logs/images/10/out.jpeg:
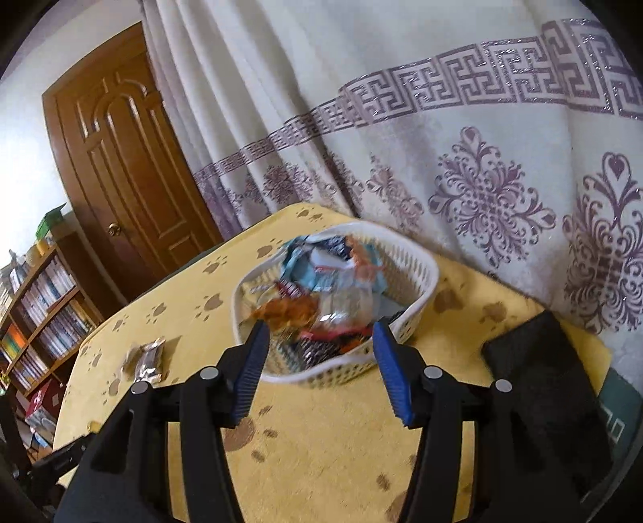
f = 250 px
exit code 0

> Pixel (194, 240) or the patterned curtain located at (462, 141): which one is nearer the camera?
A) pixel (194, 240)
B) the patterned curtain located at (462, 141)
B)
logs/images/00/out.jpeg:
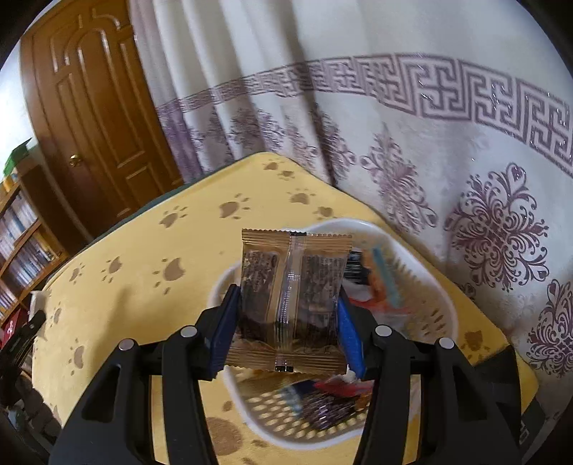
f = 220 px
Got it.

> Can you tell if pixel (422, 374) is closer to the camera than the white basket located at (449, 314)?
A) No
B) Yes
B)
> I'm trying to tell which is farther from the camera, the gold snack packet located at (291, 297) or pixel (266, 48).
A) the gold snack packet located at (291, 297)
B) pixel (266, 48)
B)
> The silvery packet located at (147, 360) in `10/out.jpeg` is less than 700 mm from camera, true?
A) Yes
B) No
A)
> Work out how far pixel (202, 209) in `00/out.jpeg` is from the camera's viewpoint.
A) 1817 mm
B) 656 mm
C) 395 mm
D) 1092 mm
C)
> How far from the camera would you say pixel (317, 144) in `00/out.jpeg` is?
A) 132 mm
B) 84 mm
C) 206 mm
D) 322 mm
D)
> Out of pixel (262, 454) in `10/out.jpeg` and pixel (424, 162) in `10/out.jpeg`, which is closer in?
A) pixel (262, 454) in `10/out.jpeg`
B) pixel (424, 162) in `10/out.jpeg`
A)
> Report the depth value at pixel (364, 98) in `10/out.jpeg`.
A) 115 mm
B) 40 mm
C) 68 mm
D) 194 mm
D)
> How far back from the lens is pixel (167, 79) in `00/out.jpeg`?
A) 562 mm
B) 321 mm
A)
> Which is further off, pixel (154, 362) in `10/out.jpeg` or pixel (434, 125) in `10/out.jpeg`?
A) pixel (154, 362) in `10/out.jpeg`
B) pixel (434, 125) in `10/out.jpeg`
A)
